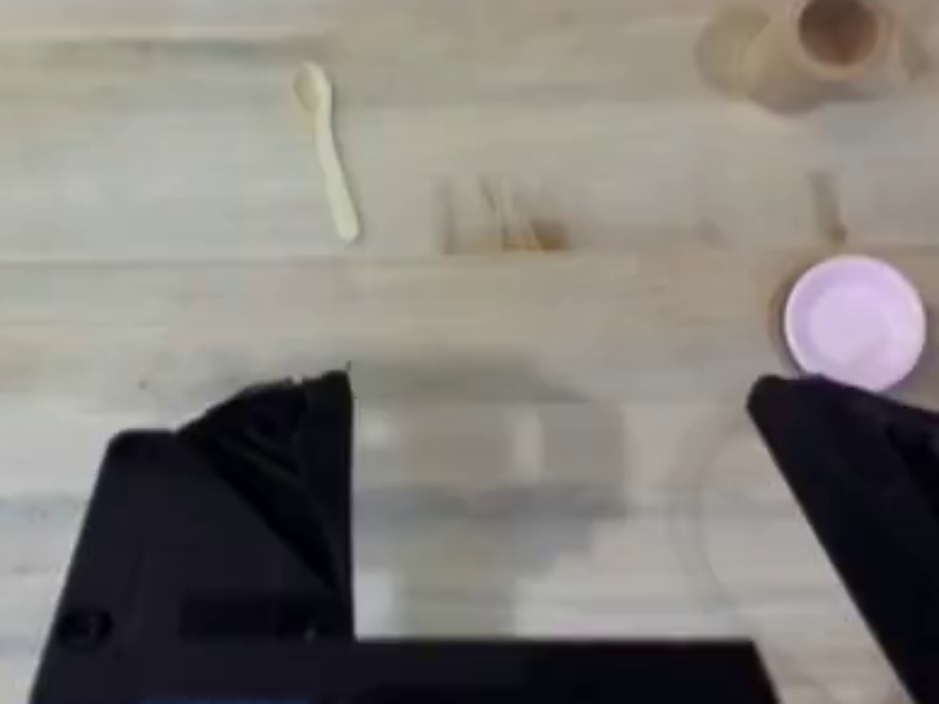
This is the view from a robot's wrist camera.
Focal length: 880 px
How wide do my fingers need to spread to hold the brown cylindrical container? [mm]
57 mm
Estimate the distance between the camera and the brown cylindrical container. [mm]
510 mm
